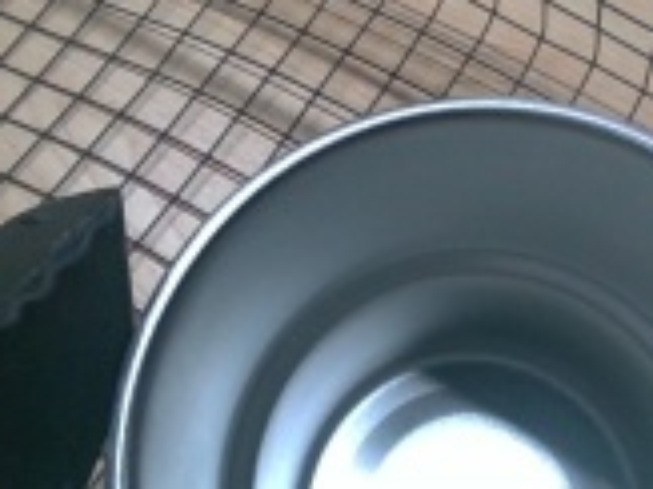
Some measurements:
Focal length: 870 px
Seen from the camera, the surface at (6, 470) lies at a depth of 2.9 inches.
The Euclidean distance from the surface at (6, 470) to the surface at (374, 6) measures 6.6 inches.
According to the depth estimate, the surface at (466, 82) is 8.1 inches from the camera.
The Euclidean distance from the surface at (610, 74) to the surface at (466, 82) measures 1.3 inches.
